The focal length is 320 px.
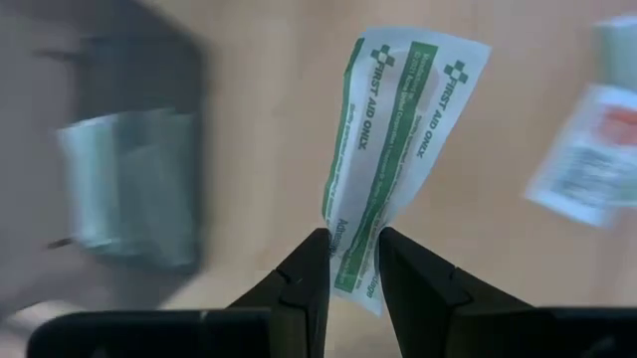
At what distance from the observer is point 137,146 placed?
0.24 meters

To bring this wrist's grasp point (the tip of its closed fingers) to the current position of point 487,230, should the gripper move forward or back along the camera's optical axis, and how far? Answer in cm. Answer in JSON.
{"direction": "forward", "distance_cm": 6.4}

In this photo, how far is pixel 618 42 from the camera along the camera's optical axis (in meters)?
0.15

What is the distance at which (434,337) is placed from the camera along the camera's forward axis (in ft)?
0.21

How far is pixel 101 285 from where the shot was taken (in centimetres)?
23.8

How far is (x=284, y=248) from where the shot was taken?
0.21 metres

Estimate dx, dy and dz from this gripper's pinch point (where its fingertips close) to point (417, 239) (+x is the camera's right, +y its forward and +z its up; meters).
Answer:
(0.045, 0.076, -0.014)

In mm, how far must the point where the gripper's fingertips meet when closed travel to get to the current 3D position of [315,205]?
93

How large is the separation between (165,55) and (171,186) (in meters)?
0.09

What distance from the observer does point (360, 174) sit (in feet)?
0.31

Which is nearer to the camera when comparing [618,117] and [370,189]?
[370,189]

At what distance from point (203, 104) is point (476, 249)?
19.1cm

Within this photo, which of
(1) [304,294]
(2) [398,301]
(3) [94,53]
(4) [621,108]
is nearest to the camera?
(1) [304,294]

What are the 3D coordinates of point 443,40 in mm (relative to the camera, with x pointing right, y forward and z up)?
(32, 85, 38)

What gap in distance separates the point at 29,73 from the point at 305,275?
263 mm

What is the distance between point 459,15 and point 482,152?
0.235 ft

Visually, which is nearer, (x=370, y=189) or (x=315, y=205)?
(x=370, y=189)

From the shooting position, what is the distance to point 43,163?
23.0 cm

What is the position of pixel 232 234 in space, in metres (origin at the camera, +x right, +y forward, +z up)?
(-0.061, 0.222, -0.036)

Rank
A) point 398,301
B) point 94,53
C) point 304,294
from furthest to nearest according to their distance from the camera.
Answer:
point 94,53, point 398,301, point 304,294

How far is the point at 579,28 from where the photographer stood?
15.0cm

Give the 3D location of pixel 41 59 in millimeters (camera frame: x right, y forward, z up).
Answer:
(-196, 223, 86)

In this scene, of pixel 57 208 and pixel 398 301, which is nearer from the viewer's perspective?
pixel 398 301

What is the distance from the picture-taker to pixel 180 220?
233 mm

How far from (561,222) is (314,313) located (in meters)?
0.16

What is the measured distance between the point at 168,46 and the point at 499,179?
22.2 cm

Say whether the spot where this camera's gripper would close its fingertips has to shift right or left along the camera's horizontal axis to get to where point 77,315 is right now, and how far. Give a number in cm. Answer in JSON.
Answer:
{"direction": "left", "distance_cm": 3.7}
